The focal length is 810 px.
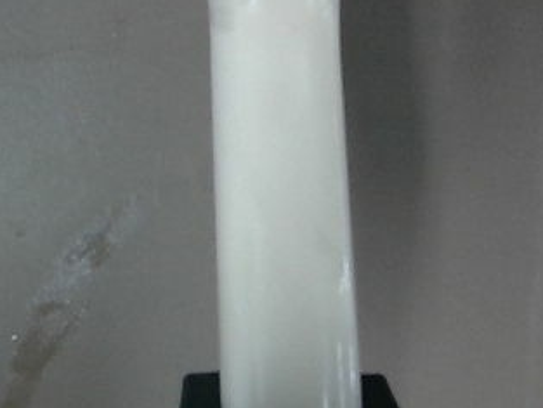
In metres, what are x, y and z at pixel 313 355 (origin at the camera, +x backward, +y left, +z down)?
(-0.139, -0.007, 0.025)

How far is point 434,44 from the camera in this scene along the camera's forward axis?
0.26 meters

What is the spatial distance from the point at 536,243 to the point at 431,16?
0.08 metres

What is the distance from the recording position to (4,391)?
26.4 centimetres

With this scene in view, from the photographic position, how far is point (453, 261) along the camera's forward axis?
0.27 m

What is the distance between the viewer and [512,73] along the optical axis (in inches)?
10.28

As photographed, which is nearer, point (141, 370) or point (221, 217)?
point (221, 217)

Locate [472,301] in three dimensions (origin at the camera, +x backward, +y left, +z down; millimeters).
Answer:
(-274, -66, 32)

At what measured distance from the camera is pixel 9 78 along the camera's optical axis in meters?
0.24

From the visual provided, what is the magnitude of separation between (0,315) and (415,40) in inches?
6.25

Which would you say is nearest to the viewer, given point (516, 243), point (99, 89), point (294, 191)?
point (294, 191)

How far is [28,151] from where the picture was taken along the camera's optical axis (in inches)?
9.82

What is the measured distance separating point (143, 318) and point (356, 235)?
0.244ft

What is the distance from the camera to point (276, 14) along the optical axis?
5.38 inches

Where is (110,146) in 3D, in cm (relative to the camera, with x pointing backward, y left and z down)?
(-25.2, 5.1, -1.8)

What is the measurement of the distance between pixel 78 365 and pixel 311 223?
0.15 meters

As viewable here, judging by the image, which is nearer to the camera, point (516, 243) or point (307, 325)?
point (307, 325)

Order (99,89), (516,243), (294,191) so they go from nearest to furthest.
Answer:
(294,191), (99,89), (516,243)

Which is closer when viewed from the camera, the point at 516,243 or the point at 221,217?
the point at 221,217

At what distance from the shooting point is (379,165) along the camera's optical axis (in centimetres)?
26.2

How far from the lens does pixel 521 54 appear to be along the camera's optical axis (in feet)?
0.85

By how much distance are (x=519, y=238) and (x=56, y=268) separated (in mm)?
151

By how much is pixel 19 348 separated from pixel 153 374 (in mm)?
44
